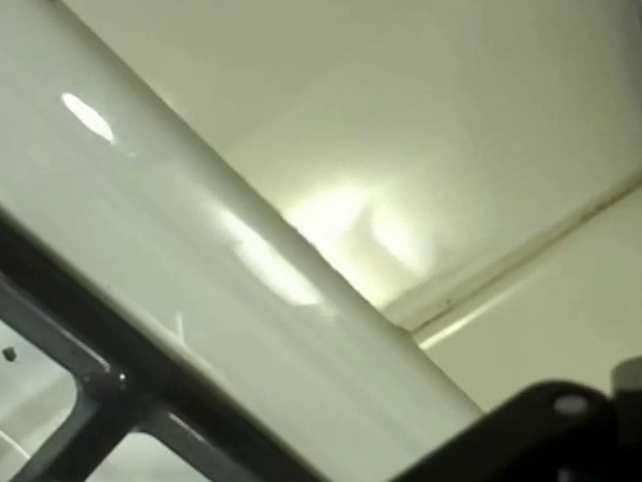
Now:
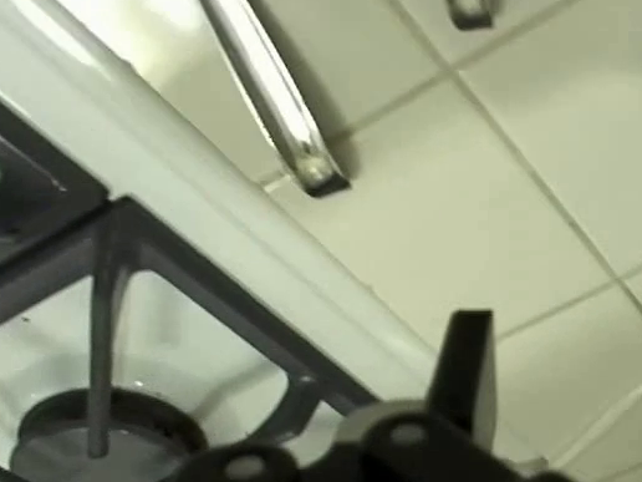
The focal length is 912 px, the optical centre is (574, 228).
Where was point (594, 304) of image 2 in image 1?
out of view
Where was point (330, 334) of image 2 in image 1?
out of view
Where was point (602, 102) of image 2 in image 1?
out of view
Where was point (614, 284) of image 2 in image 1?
out of view
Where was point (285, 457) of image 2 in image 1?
on the gripper
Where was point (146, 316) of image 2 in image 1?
out of view
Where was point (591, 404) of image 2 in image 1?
out of view
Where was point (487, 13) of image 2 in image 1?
out of view
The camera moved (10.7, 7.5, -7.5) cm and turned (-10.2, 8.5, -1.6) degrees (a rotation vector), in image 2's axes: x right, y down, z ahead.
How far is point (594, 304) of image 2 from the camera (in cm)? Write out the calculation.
Match in image 1: out of view, so can't triangulate
Estimated depth: about 37.6 cm
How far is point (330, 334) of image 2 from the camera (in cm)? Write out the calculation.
Match in image 1: out of view, so can't triangulate
Estimated depth: about 38.5 cm
